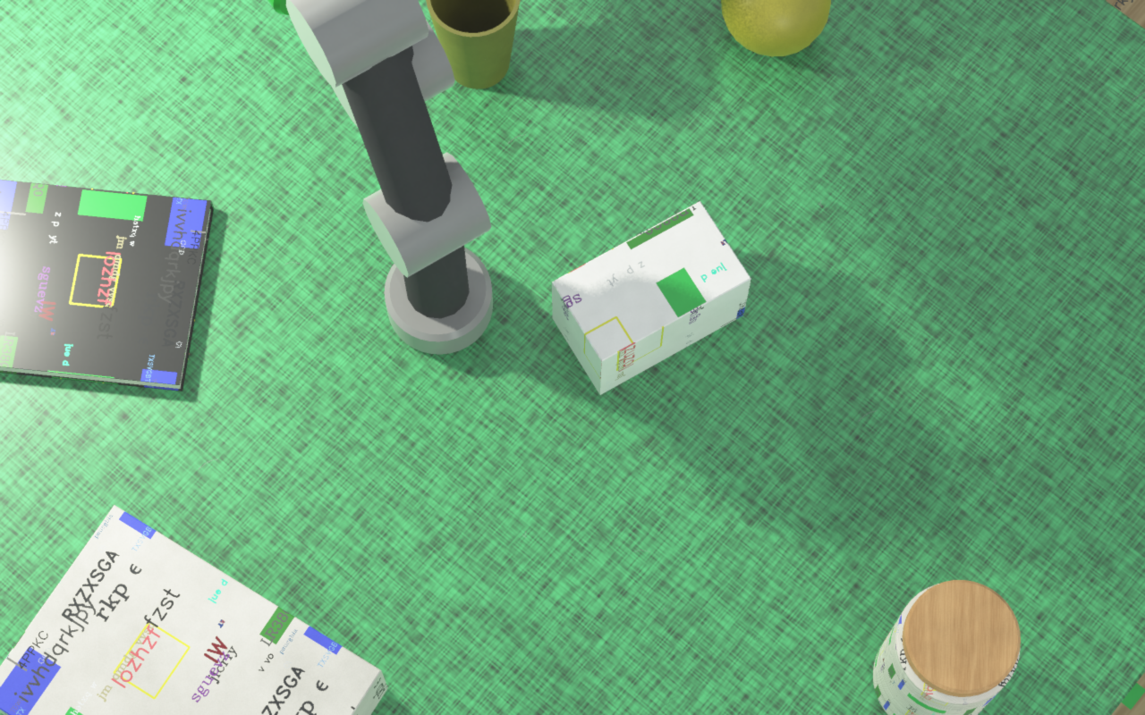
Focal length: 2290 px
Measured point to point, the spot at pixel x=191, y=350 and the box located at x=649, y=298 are 0.34 m apart.
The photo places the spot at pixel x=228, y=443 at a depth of 1.63 m.
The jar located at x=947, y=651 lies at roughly 1.44 m from the camera.
